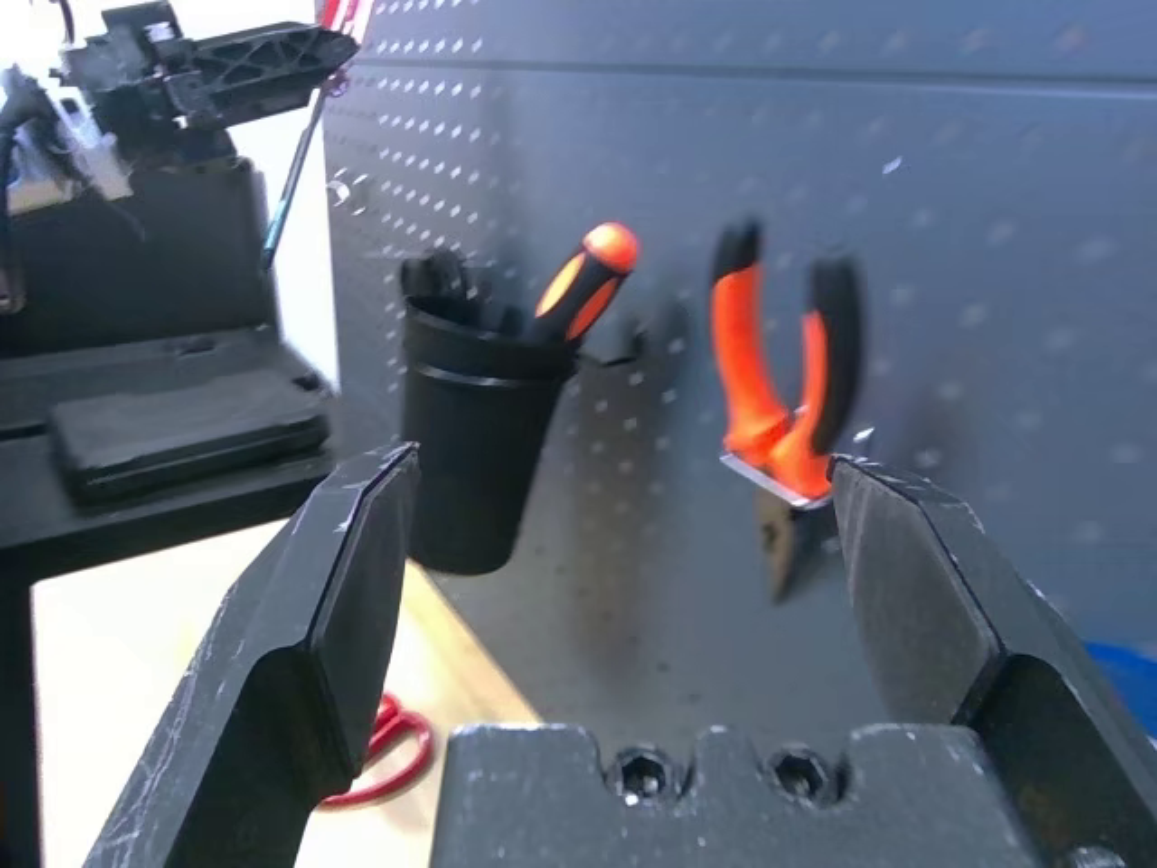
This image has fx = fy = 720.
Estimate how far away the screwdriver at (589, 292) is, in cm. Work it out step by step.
True size ≈ 2.3 cm
Opposite edges: (561, 271), (605, 305)
Size in the image = √((605 − 561)² + (305 − 271)²) = 56 px
Depth = focal length × true size / size in the image = 720 × 2.3 / 56 = 29.6 cm
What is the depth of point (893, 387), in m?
0.242
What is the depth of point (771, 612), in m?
0.307
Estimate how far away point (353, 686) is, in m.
0.089
